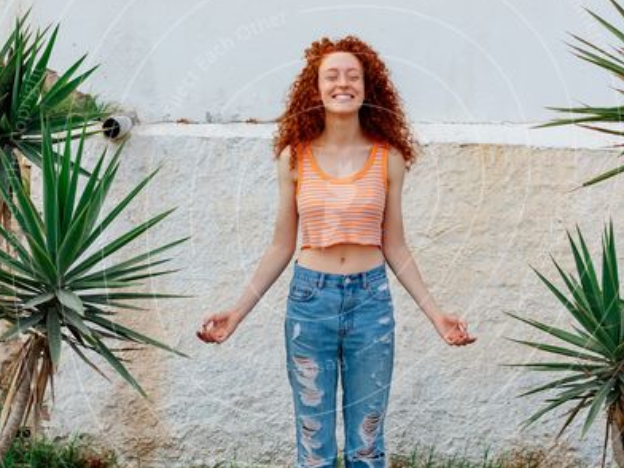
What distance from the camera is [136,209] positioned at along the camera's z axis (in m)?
5.72

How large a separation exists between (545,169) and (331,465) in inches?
73.4

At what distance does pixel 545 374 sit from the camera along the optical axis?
5590mm

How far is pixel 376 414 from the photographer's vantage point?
425cm

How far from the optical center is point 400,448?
5.64 meters

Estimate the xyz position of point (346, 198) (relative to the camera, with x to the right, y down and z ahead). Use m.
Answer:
(0.11, -0.11, 4.20)

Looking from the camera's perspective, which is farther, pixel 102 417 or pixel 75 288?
pixel 102 417

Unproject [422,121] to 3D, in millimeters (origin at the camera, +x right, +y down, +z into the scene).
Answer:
(499, -506, 6150)

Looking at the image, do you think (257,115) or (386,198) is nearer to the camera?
(386,198)

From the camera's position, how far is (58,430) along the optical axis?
18.7ft

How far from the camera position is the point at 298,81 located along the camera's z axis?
14.6 ft

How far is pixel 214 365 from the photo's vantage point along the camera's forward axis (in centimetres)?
567

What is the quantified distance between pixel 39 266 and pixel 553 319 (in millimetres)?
2406

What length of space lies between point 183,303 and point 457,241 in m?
1.17

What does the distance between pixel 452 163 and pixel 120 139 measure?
4.52 feet

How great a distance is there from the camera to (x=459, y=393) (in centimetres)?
565

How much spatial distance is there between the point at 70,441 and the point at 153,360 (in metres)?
0.48

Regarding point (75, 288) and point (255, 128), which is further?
point (255, 128)

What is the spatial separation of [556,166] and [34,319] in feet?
8.11

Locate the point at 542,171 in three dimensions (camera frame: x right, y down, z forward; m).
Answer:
(0.96, -0.26, 5.66)

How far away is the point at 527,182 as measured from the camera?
566 cm
